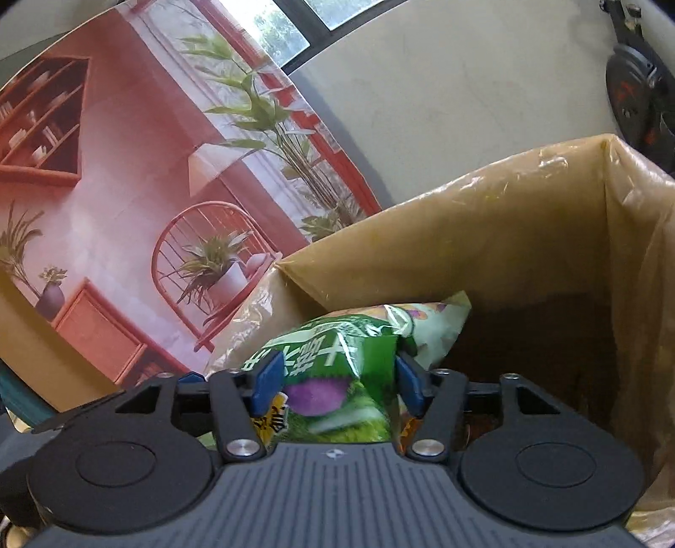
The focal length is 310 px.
Estimate depth: the spot at pixel (x=411, y=151). A rough figure will do.
about 1334 mm
How much distance separates the camera from the spot at pixel (x=467, y=93)? A rough figure will do.
about 1063 mm
Does the red printed backdrop at (x=126, y=168) fall at a range of less than 1200 mm from the camera?
yes
From the camera, how far is the box walls at (x=527, y=235)? A rough figure will do.
about 161 mm
How far does the camera sit from the spot at pixel (x=538, y=187)? A rough figure will do.
about 145 mm
How far into the scene is the spot at pixel (x=306, y=222), counting from the camera? A rough figure will do.
about 1170 mm
